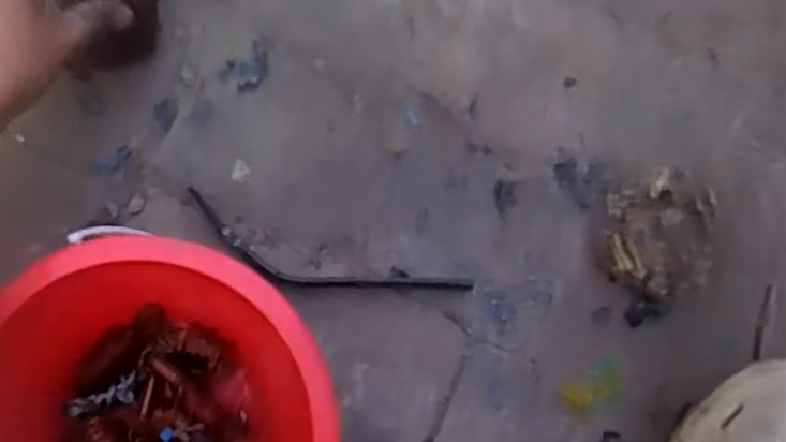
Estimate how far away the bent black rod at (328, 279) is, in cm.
53.3
